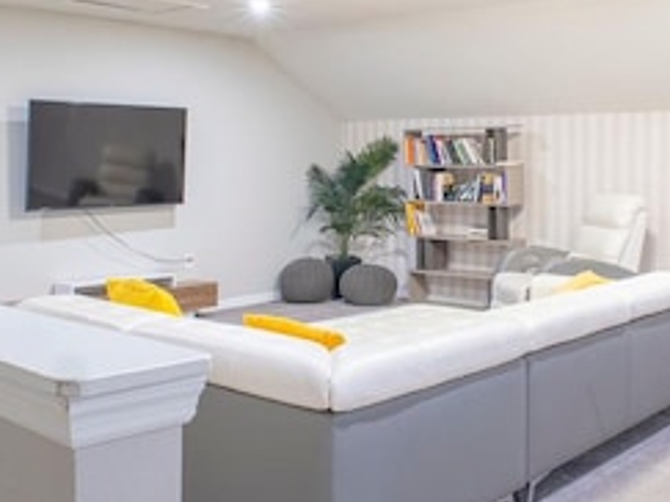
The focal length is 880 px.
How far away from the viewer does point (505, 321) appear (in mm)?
3060

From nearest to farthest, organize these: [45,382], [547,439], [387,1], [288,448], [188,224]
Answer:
[45,382] → [288,448] → [547,439] → [387,1] → [188,224]

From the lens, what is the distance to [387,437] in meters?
2.60

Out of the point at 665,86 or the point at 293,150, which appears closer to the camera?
the point at 665,86

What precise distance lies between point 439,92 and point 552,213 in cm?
140

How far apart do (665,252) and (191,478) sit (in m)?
4.56

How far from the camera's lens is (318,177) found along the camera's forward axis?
27.0 ft

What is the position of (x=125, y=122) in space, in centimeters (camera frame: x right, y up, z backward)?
(-158, 100, -684)

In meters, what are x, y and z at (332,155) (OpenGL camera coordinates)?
(0.00, 0.95, -8.63)

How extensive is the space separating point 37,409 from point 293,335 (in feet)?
5.84

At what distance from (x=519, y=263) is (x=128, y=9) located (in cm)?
340

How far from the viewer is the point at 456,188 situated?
7.50 metres

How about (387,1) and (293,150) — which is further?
(293,150)

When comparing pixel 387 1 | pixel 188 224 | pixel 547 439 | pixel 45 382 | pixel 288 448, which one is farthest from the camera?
pixel 188 224

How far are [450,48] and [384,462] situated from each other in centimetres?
463

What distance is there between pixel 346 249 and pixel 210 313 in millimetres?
1511

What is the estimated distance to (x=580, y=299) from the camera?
11.3 feet

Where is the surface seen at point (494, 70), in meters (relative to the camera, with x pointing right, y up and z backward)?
(1.26, 1.42, -6.68)

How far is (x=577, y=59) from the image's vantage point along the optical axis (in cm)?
613

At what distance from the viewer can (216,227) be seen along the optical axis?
773 centimetres

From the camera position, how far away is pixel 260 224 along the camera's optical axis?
805 centimetres

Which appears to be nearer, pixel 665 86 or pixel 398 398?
pixel 398 398

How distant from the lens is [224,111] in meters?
7.65
